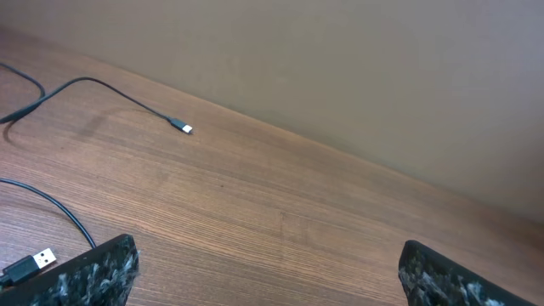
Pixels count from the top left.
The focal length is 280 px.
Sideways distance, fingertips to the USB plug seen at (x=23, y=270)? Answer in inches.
Probably 7.5 in to the left.
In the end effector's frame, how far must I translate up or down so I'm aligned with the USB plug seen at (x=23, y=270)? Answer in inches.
It's 3.9 in down.
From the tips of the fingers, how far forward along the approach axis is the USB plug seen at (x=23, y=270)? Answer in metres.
Looks like 0.077 m.
